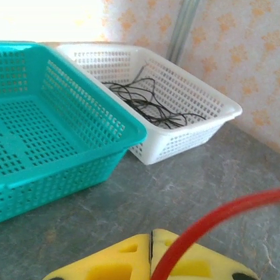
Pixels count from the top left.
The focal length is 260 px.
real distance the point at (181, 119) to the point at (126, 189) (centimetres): 27.4
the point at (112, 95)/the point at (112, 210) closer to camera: point at (112, 210)
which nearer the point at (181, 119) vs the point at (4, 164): point at (4, 164)
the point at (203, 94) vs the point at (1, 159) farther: point at (203, 94)
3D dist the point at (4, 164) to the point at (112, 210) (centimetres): 17.6
